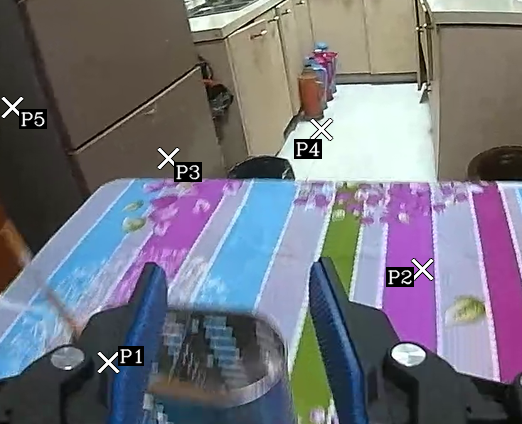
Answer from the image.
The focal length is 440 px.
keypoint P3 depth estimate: 120 centimetres
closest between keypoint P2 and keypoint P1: keypoint P1
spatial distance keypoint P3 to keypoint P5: 46 centimetres
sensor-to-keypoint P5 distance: 88 centimetres
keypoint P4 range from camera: 256 centimetres
